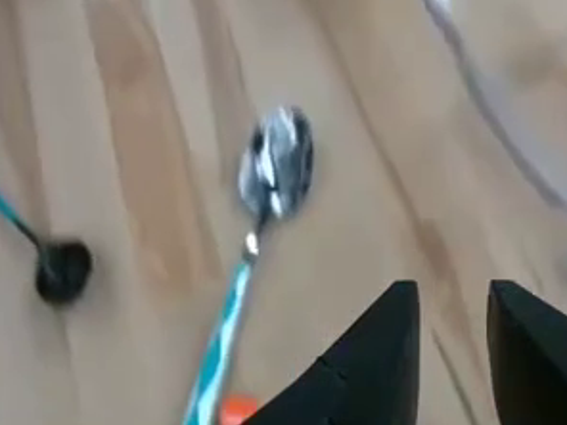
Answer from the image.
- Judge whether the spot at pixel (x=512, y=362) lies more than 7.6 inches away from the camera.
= No
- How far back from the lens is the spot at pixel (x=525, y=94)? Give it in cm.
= 31.9
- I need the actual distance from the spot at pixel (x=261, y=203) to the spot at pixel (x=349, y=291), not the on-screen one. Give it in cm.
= 6.7
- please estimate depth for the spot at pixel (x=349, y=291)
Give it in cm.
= 30.8
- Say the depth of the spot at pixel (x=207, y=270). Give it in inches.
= 13.3
